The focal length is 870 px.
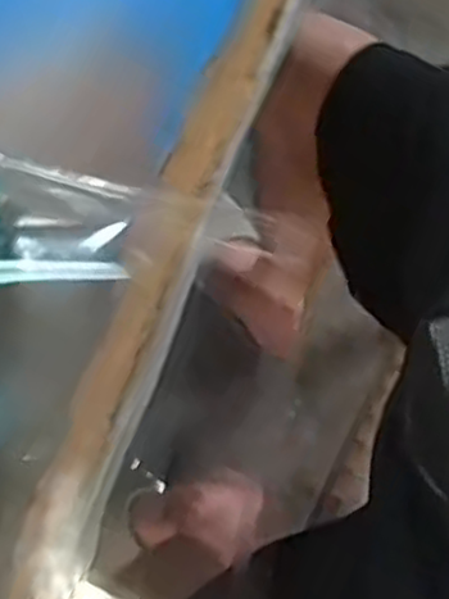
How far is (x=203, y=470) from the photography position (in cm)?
108.9

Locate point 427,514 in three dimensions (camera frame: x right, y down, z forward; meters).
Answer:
(0.122, 0.128, 0.537)

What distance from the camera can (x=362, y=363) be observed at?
3.473 ft

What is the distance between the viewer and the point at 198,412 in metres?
1.105

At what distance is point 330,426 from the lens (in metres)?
1.080

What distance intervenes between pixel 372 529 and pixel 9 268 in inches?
12.36

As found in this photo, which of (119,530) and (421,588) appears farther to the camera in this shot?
(119,530)

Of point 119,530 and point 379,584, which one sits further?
point 119,530

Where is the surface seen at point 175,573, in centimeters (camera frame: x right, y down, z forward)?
(-4.3, 23.8, 79.5)

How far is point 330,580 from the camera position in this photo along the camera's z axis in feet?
1.774

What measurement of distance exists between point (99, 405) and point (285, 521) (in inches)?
29.03

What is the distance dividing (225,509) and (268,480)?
5.89 inches

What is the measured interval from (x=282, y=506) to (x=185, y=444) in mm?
141

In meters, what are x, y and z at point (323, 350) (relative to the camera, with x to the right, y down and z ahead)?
(0.128, 0.064, 1.126)

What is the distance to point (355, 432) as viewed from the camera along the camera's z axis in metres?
0.709

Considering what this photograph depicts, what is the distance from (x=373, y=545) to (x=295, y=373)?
23.70 inches

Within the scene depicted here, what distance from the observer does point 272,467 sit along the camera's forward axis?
43.56 inches

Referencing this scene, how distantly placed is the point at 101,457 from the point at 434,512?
0.234 meters

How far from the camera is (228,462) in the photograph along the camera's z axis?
3.615 feet

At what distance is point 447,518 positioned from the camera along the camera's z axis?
0.535 meters
